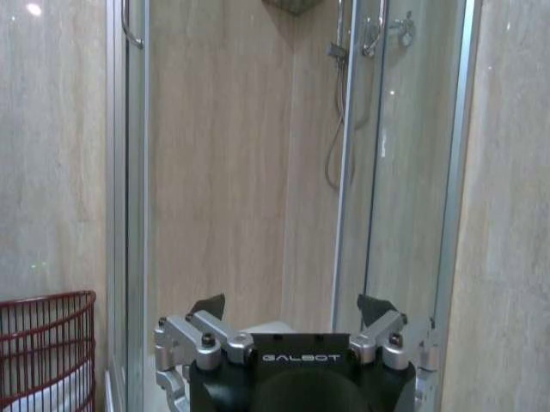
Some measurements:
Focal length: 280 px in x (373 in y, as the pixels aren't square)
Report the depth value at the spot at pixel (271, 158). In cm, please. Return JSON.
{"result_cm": 141.2}
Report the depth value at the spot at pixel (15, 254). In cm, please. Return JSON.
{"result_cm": 92.3}
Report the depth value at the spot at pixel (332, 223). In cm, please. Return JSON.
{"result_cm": 119.7}
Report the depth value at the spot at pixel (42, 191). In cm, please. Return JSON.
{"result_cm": 94.3}
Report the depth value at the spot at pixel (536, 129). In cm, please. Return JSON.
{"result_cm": 66.4}
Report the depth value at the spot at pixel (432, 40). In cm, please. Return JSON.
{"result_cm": 84.6}
